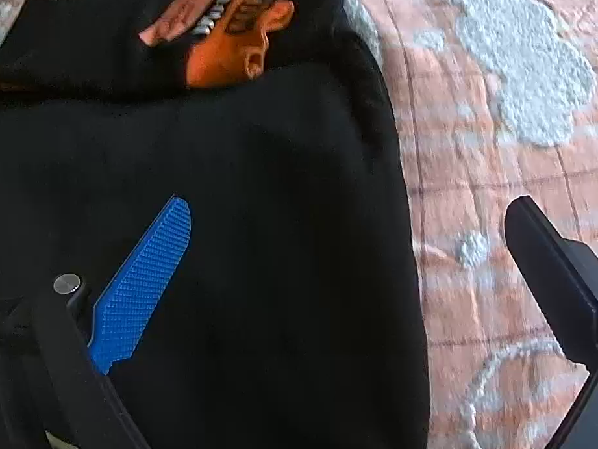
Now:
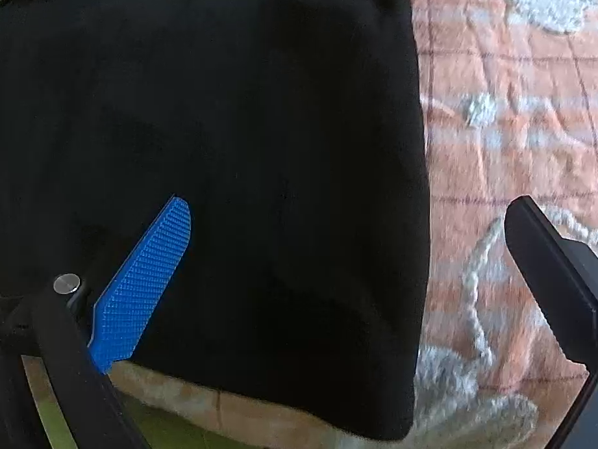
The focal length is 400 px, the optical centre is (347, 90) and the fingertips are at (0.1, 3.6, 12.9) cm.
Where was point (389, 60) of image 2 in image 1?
[380, 209]
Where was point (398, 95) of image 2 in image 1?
[392, 252]
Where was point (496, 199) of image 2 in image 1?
[490, 337]
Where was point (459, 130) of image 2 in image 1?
[452, 274]
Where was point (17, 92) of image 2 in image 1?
[6, 220]
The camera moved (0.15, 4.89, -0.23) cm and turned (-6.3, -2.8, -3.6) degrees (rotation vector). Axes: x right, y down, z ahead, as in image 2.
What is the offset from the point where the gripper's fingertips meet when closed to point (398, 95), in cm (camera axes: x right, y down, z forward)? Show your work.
Match in image 1: (392, 252)
Lens distortion: too large to triangulate
Depth: about 16.4 cm
Right of the camera = (x - centre x) * depth / focal length = (398 - 347) * 16.4 / 400 = 2.1 cm
Down from the camera = (y - centre y) * depth / focal length = (95 - 90) * 16.4 / 400 = 0.2 cm
From the fingertips = (right, down, depth) - fingertips = (2.1, 0.2, 16.4) - (0.1, 3.6, 12.9) = (2.0, -3.4, 3.5) cm
Between the fingers? no
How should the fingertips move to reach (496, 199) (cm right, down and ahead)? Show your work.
Match in image 1: (490, 337)
Lens distortion: too large to triangulate
Depth: about 14.8 cm
Right of the camera: about 6.0 cm
Down from the camera: about 4.4 cm
From the fingertips = (right, down, depth) - fingertips = (6.0, 4.4, 14.8) - (0.1, 3.6, 12.9) = (5.9, 0.8, 1.9) cm
Between the fingers? no
